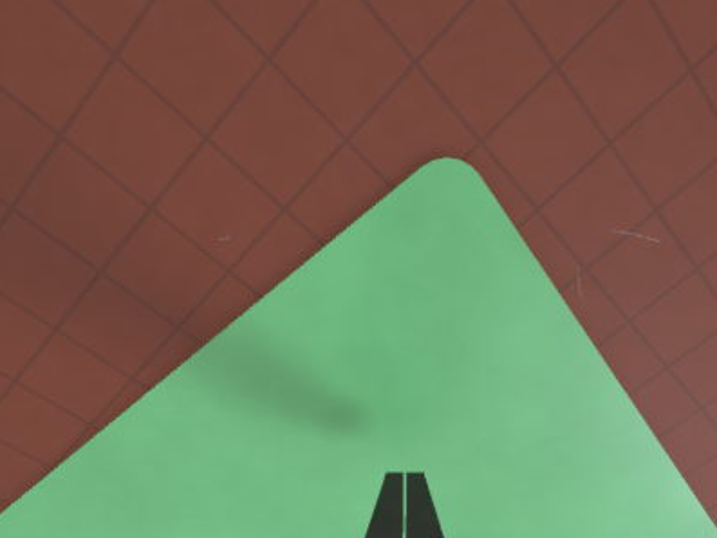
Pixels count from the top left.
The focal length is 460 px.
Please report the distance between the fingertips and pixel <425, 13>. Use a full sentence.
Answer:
The distance from the fingertips to pixel <425, 13> is 145mm.
